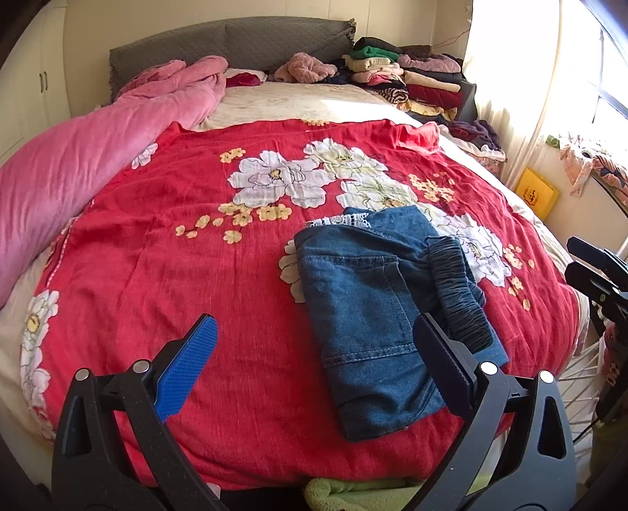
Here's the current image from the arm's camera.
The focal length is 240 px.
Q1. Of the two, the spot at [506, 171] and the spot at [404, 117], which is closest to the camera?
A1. spot at [404, 117]

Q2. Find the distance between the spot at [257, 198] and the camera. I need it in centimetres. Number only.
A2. 33.0

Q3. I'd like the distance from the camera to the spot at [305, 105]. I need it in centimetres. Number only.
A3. 84.8

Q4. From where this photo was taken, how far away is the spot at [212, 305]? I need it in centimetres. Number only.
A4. 21.2

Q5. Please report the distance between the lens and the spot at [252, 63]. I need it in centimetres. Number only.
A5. 145.2

